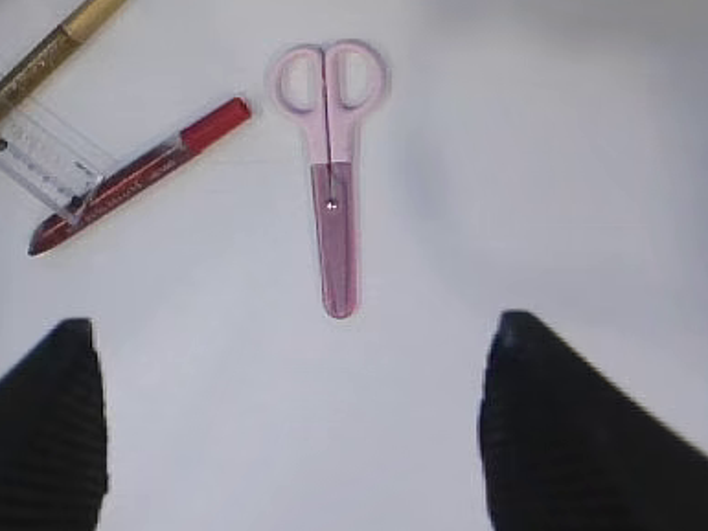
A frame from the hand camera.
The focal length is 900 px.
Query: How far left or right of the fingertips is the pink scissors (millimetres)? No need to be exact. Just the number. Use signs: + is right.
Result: 25
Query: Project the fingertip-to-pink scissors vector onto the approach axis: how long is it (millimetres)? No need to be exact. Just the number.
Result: 276
